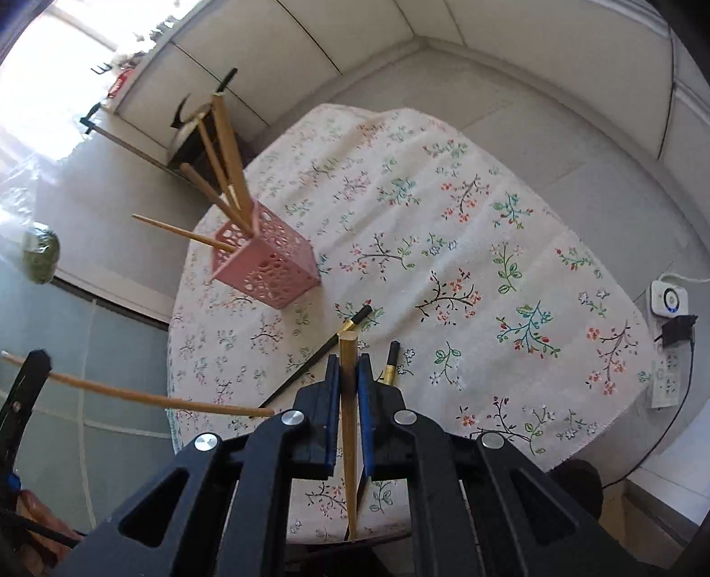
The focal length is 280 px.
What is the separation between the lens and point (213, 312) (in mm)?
412

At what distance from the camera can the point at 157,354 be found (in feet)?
1.581

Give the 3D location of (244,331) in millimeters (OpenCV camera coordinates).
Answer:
(-149, 57, 352)

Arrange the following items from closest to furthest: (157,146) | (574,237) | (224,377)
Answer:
(574,237) → (224,377) → (157,146)

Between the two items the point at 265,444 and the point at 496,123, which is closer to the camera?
the point at 265,444

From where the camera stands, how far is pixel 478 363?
0.195 m

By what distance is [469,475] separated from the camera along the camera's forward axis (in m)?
0.062

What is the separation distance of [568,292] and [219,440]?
0.237 m

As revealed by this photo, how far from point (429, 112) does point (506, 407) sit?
33.12 inches

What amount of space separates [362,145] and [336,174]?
0.062 m

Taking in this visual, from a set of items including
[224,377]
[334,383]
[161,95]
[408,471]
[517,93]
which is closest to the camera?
[408,471]

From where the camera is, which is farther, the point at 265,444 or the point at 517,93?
the point at 517,93

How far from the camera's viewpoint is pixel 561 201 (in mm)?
431

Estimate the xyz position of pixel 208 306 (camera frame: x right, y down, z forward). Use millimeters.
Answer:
(-245, 30, 424)

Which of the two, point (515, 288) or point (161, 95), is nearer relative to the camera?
point (515, 288)

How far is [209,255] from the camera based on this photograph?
0.481 metres

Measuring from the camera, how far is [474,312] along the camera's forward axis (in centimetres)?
21.4

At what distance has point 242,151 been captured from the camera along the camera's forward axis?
3.050 feet

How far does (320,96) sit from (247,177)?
2.725 ft

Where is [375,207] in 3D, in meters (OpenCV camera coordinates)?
(0.023, -0.092, 0.307)

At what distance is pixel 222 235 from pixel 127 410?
0.383 m

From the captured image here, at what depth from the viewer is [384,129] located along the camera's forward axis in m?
0.365

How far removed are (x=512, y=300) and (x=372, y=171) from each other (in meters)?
0.234
